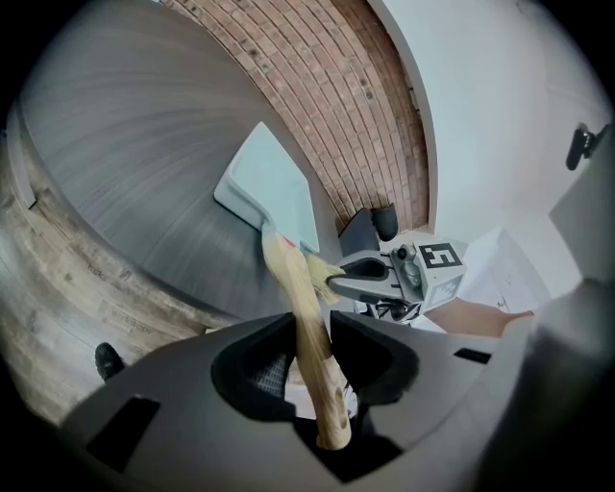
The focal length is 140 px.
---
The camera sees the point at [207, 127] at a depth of 0.132 metres.
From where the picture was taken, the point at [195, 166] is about 0.108 metres away.
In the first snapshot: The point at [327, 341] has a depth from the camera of 0.090 metres.
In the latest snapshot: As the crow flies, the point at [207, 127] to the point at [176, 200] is 0.128 metres.
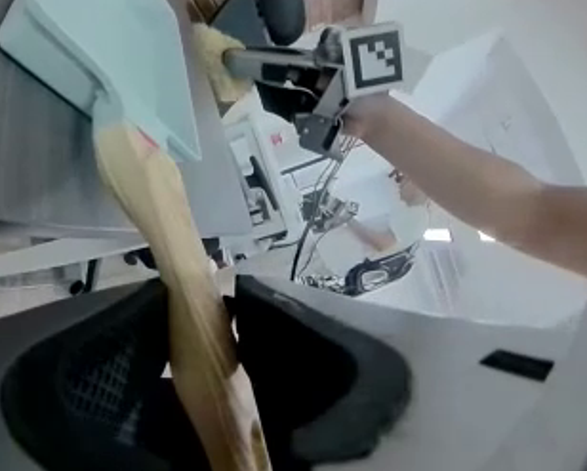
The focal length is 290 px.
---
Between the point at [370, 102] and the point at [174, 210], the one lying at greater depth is the point at [370, 102].
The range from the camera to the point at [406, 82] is 0.269 metres.
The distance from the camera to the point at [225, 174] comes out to 0.455 metres.
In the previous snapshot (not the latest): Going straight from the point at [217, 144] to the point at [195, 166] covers 0.062 metres.
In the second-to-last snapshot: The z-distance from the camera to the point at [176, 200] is 0.085 metres.
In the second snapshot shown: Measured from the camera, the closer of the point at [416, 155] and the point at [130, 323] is the point at [130, 323].
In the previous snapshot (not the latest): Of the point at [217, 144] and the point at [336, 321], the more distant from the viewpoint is the point at [217, 144].
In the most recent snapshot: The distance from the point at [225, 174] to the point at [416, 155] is 0.280 metres.
